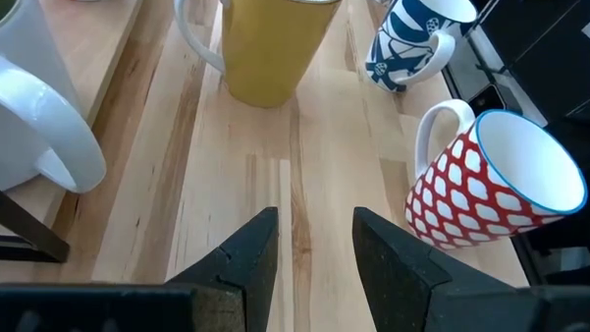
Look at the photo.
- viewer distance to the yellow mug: 0.241 metres
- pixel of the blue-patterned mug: (412, 36)
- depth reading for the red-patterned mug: 0.202 metres
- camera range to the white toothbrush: not found
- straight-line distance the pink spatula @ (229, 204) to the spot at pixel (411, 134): not in view
